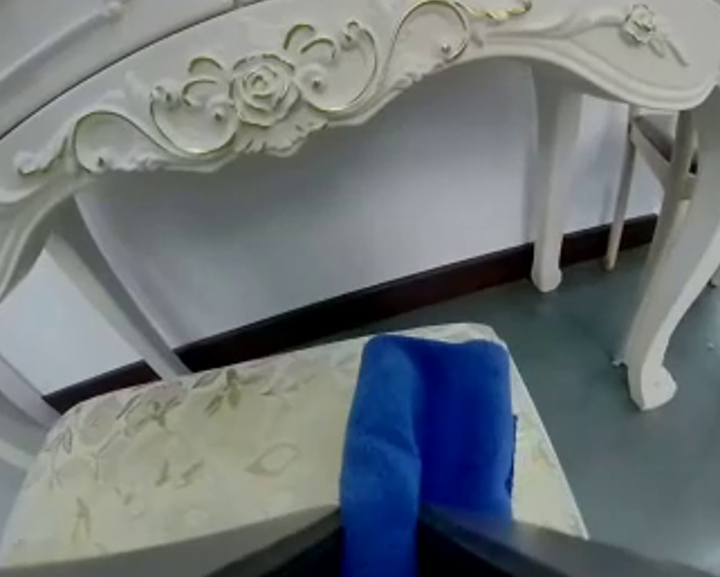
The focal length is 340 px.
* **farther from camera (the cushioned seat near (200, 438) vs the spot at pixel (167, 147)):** the spot at pixel (167, 147)
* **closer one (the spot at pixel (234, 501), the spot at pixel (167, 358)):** the spot at pixel (234, 501)
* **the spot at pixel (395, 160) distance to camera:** 65.0 centimetres
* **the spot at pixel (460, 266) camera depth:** 79.7 centimetres
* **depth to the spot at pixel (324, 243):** 72.4 centimetres
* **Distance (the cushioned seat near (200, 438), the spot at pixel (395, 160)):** 61.1 centimetres
